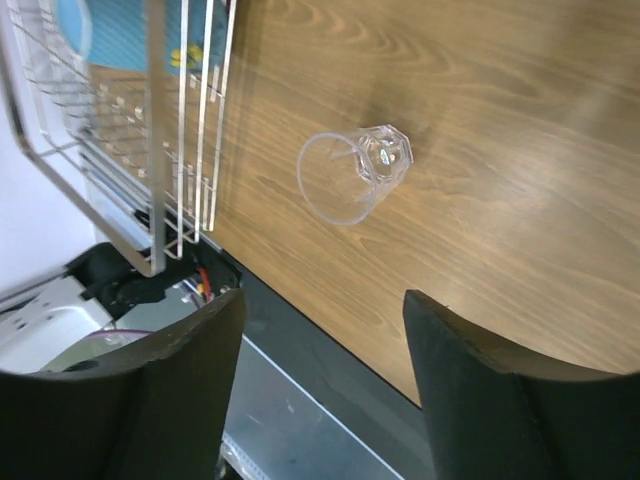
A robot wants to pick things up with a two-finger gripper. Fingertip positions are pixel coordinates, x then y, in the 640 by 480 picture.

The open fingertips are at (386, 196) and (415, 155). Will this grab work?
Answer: No

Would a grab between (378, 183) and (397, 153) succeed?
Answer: No

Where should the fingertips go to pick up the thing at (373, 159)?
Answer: [[349, 161], [372, 130]]

